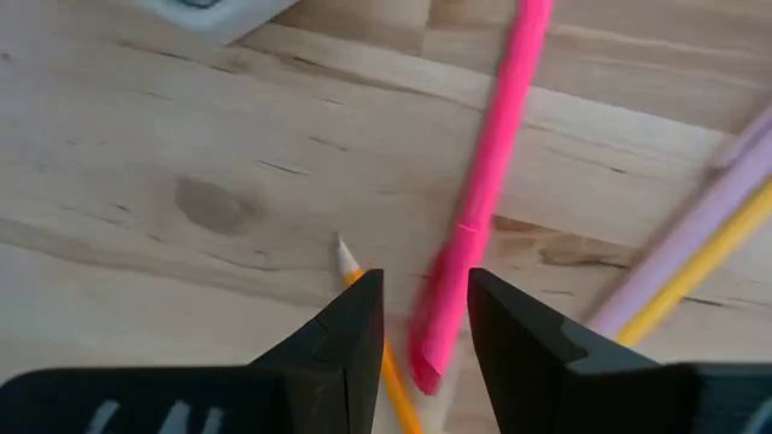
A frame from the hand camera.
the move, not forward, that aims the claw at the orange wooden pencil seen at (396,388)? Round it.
Left 0.01 m, then down 0.06 m
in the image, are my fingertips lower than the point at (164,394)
No
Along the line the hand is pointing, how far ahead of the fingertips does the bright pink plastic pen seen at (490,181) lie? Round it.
~0.03 m
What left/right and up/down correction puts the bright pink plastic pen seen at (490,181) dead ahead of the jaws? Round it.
Right 0.02 m, then up 0.02 m
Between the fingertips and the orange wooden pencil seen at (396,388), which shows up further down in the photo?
The orange wooden pencil seen at (396,388)
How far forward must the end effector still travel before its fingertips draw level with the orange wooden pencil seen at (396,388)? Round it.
~0.02 m
